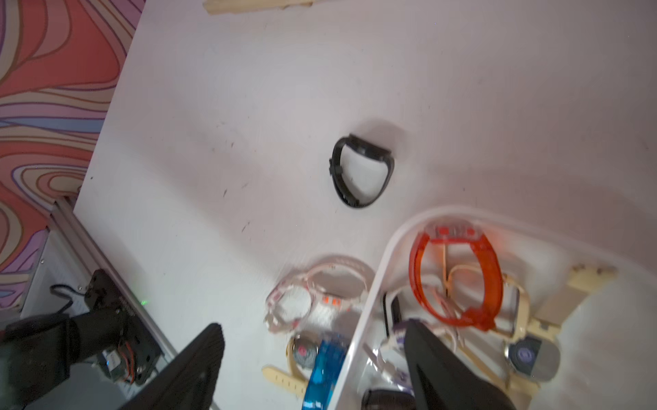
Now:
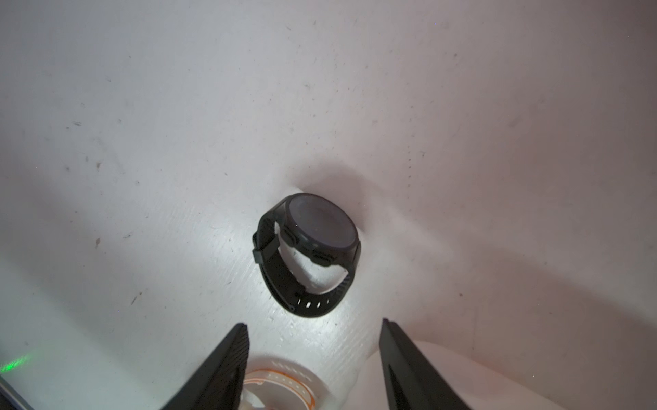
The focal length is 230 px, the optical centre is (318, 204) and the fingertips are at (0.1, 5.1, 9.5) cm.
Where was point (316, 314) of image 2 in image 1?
[367, 208]
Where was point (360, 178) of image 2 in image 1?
[392, 126]
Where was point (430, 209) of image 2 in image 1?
[436, 139]
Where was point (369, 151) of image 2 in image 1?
[396, 109]
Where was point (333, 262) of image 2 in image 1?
[380, 158]
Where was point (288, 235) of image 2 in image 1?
[353, 143]
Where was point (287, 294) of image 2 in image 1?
[347, 194]
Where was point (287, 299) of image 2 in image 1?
[347, 196]
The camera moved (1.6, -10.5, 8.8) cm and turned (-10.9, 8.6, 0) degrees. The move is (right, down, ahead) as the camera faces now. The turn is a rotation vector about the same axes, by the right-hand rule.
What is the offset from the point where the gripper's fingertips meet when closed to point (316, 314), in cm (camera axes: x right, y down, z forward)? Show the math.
In image 1: (367, 208)
Lens distortion: small
With the camera's turn undone = (367, 208) rotated by (10.9, -8.6, 0) degrees = (332, 164)
Disparity in y = 164 - 314 = -150 px
Pixels from centre = 164 - 204 = -40 px
Depth = (focal length * move down - pixels from centre * move ahead) / disparity = (230 * (-10.5) - (-40) * 8.8) / (-150) = (-2415 - (-352)) / (-150) = -2063 / (-150) = 13.8 cm
Right of the camera ~ -0.1 cm
Down from the camera ~ 6.2 cm
From the fingertips = (right, down, depth) - fingertips = (-0.1, 6.2, 13.8) - (0.1, 5.1, 9.5) = (-0.2, 1.1, 4.3) cm
If I closed now, would that point be between the fingertips? no
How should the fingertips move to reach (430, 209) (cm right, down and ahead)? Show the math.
In image 1: (436, 139)
Lens distortion: small
With the camera's turn undone = (436, 139) rotated by (10.9, -8.6, 0) degrees = (402, 94)
Disparity in y = 94 - 209 = -115 px
Pixels from centre = 94 - 204 = -110 px
Depth = (focal length * move down - pixels from centre * move ahead) / disparity = (230 * (-10.5) - (-110) * 8.8) / (-115) = (-2415 - (-968)) / (-115) = -1447 / (-115) = 12.6 cm
Right of the camera = (x - centre x) * depth / focal length = (430 - 318) * 12.6 / 230 = 6.1 cm
Down from the camera = (y - centre y) * depth / focal length = (209 - 204) * 12.6 / 230 = 0.3 cm
From the fingertips = (right, down, depth) - fingertips = (6.1, 0.3, 12.6) - (0.1, 5.1, 9.5) = (6.0, -4.8, 3.1) cm
If I closed now, would that point be between the fingertips? no
